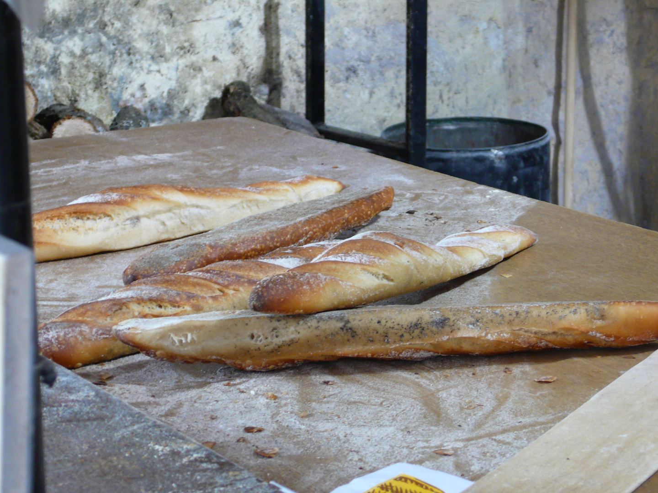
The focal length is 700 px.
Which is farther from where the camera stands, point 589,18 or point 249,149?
point 589,18

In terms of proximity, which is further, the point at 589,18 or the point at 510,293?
the point at 589,18

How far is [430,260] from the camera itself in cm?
126

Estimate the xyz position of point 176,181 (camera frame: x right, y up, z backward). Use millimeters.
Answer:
(-458, 194, -2118)

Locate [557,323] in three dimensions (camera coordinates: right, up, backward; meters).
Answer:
(0.34, -0.11, -1.05)

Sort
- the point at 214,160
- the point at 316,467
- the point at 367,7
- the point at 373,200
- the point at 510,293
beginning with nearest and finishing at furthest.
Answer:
the point at 316,467 < the point at 510,293 < the point at 373,200 < the point at 214,160 < the point at 367,7

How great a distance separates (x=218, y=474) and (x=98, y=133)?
91.3 inches

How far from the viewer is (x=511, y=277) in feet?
4.59

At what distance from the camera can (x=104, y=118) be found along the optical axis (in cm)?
372

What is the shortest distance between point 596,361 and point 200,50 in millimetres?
3279

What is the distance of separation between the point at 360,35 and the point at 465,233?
9.71 ft

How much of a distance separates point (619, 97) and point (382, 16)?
1.49 metres

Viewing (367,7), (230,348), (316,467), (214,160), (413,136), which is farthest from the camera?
(367,7)

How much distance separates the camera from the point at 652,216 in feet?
13.8

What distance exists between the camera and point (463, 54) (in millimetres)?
4496

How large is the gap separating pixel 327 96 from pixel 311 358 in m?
3.41

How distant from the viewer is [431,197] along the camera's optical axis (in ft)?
6.29

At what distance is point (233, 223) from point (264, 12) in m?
2.73

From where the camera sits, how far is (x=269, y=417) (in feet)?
3.03

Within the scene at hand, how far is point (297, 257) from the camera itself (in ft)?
4.23

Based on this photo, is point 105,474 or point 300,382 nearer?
point 105,474

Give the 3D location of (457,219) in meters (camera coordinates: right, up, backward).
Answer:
(0.32, 0.07, -1.74)

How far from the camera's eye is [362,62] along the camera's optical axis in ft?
14.0
